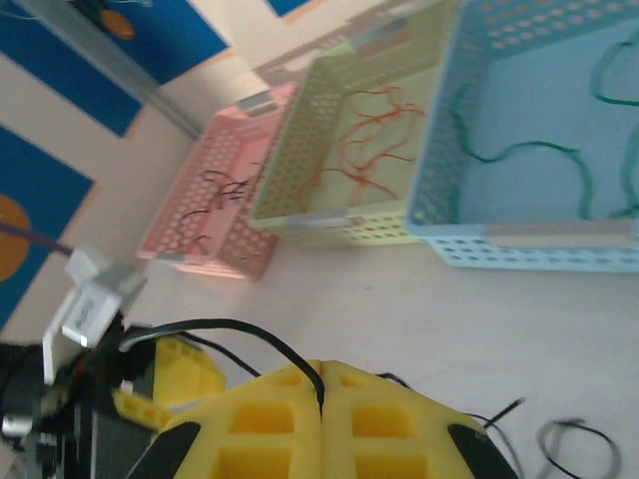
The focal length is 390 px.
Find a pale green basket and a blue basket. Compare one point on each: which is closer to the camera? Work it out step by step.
Pale green basket: pixel (400, 54), depth ≈ 51.6 cm
Blue basket: pixel (522, 59), depth ≈ 42.7 cm
Depths: 42.7 < 51.6
Closer to the camera: blue basket
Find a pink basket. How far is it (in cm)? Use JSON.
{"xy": [201, 232], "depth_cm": 63.9}
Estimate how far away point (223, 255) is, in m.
0.465
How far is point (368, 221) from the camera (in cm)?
37.3
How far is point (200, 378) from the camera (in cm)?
30.6
